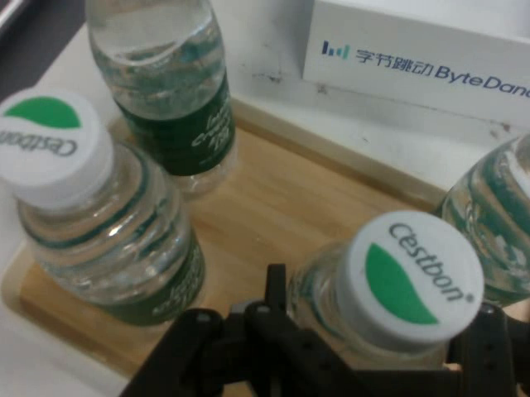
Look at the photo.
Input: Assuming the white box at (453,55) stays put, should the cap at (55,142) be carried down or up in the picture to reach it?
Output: Up
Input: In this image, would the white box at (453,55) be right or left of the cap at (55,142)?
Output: Right
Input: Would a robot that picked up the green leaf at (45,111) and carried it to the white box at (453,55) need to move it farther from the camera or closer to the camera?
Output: Farther
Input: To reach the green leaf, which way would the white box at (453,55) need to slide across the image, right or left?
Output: Left
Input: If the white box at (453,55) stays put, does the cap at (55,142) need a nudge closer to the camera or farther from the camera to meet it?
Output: Farther
